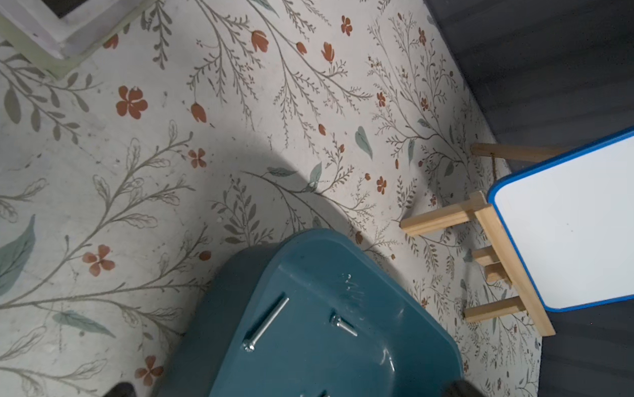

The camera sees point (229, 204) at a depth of 21 cm.
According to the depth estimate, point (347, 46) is 31 cm from the camera.
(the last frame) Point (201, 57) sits 21 cm from the camera.
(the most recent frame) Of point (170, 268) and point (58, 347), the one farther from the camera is point (170, 268).
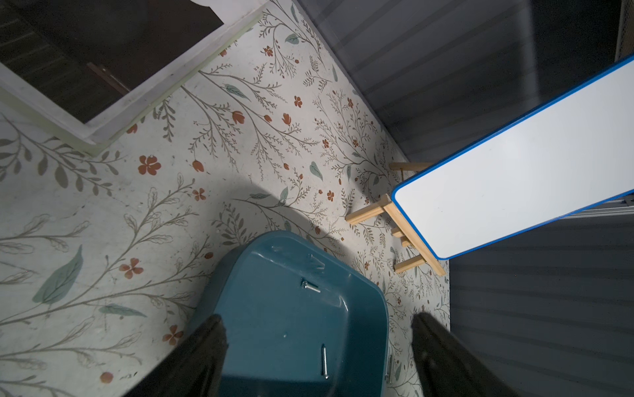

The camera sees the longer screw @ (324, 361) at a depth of 29 cm.
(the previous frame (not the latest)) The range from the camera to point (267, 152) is 24 cm.
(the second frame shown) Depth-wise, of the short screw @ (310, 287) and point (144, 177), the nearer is point (144, 177).
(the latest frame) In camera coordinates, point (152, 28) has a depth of 17 cm.
